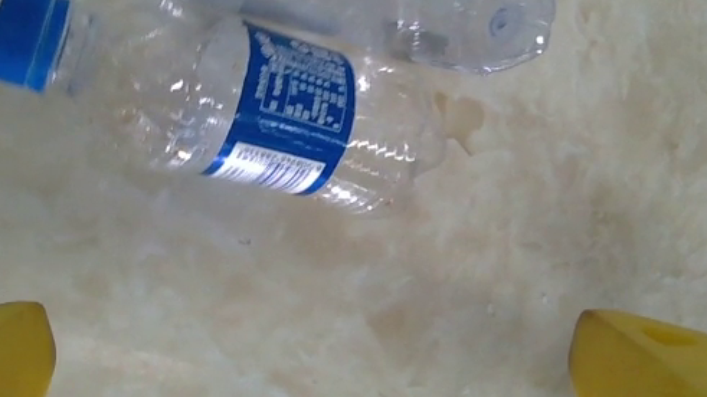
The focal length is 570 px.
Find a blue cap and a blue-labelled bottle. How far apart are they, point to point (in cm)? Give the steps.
Blue cap: at (30, 22), depth: about 16.0 cm
Blue-labelled bottle: at (232, 101), depth: about 17.2 cm
Difference across the image: about 6.0 cm
Depth difference = 17.2 - 16.0 = 1.2 cm
Distance = sqrt(difference across the image^2 + depth difference^2) = sqrt(6.0^2 + 1.2^2) = 6.1 cm
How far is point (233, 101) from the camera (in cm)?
17.2
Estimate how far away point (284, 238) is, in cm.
26.0
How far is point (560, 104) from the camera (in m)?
0.336
